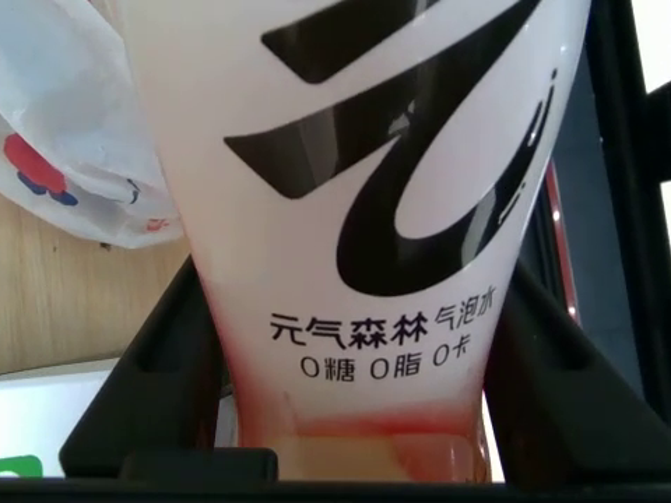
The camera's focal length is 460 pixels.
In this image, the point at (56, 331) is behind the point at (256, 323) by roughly 71mm.
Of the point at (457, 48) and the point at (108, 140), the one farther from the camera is the point at (108, 140).
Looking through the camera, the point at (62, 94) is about 127mm away.
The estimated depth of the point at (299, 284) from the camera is 66mm.
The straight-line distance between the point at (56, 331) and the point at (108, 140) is 65mm.
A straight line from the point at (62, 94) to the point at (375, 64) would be 117mm long.
